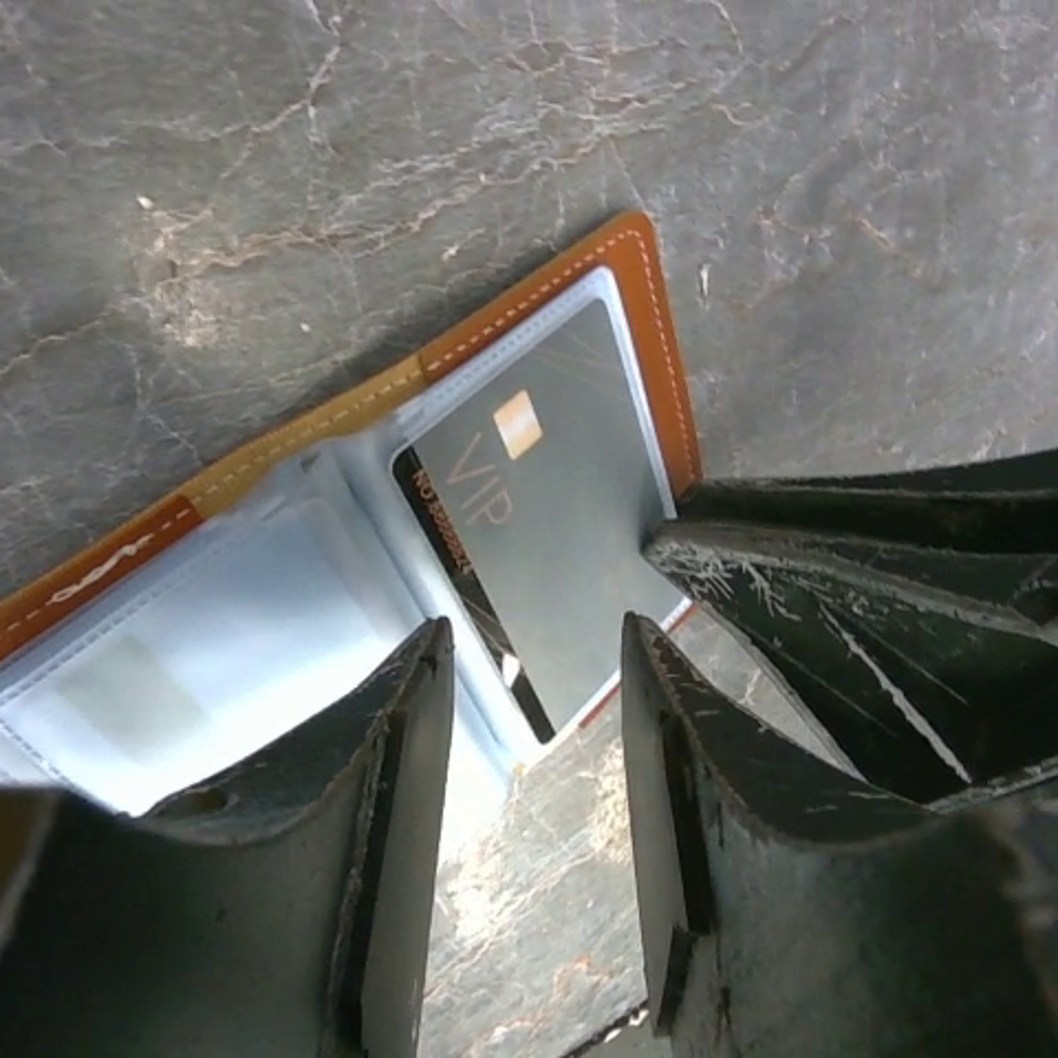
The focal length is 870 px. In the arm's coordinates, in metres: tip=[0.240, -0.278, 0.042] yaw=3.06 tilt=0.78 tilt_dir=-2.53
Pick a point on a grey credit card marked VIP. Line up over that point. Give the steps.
Grey credit card marked VIP: pixel (530, 486)
Going straight down, the gripper lands at: (466, 599)
Error right in the image ≈ 0.016 m
Error up in the image ≈ 0.019 m
Image right, in the arm's axes = (cos(yaw), sin(yaw)) = (cos(3.06), sin(3.06)) = (-0.997, 0.082)
Image up, in the arm's axes = (-sin(yaw), cos(yaw)) = (-0.082, -0.997)
Move = error right * image right + error up * image up = 0.016 * (-0.997, 0.082) + 0.019 * (-0.082, -0.997) = (-0.018, -0.018) m
Goal = tip + move = (0.240, -0.278) + (-0.018, -0.018) = (0.222, -0.296) m
Distance to move = sqrt((-0.018)^2 + (-0.018)^2) = 0.025 m
Lined up before the move (within 0.02 m)? 0.025 >= 0.02, so no
